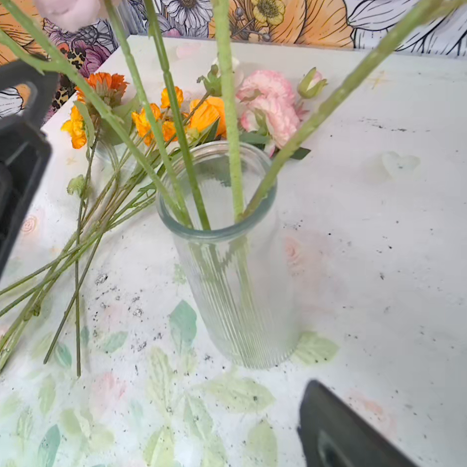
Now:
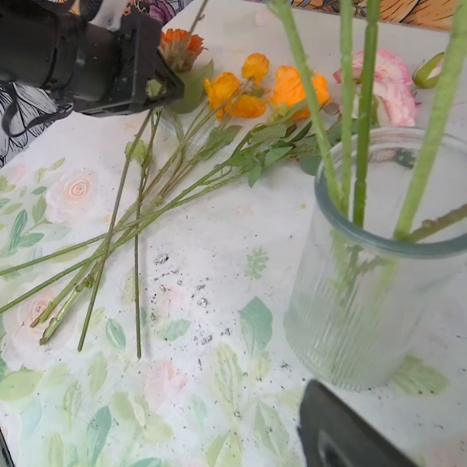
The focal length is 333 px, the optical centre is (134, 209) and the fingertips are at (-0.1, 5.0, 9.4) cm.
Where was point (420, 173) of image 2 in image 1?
[234, 173]
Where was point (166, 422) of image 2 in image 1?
[108, 429]
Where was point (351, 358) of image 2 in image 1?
[244, 338]
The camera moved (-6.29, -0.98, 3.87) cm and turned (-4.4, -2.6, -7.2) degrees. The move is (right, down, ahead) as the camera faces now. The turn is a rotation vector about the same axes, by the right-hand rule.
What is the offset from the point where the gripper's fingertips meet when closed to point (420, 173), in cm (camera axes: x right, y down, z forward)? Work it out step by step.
Match in image 1: (234, 173)
Lens distortion: small
Without the rotation = (234, 173) rotated by (4.4, 2.6, 7.2) degrees = (257, 160)
Disparity in x = 257 - 420 = -163 px
Pixels from centre = 257 - 134 = 123 px
Depth = (focal length · move right - pixels from centre · move ahead) / disparity = (333 · (-6.29) - 123 · 3.87) / (-163) = (-2094.57 - 476.01) / (-163) = -2570.58 / (-163) = 15.8 cm
Right of the camera = (x - centre x) · depth / focal length = (420 - 134) · 15.8 / 333 = 13.6 cm
Down from the camera = (y - centre y) · depth / focal length = (173 - 209) · 15.8 / 333 = -1.7 cm
From the fingertips = (right, down, depth) - fingertips = (13.6, -1.7, 15.8) - (-0.1, 5.0, 9.4) = (13.7, -6.7, 6.4) cm
Between the fingers? no
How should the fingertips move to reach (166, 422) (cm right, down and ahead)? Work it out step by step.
Match in image 1: (108, 429)
Lens distortion: small
Without the rotation = (108, 429) rotated by (4.4, 2.6, 7.2) degrees = (100, 389)
Disparity in x = 100 - 166 = -66 px
Pixels from centre = 100 - 134 = -34 px
Depth = (focal length · move right - pixels from centre · move ahead) / disparity = (333 · (-6.29) - (-34) · 3.87) / (-66) = (-2094.57 - (-131.58)) / (-66) = -1962.99 / (-66) = 29.7 cm
Right of the camera ≈ 2.8 cm
Down from the camera ≈ 17.7 cm
From the fingertips = (right, down, depth) - fingertips = (2.8, 17.7, 29.7) - (-0.1, 5.0, 9.4) = (2.9, 12.7, 20.3) cm
Between the fingers? no
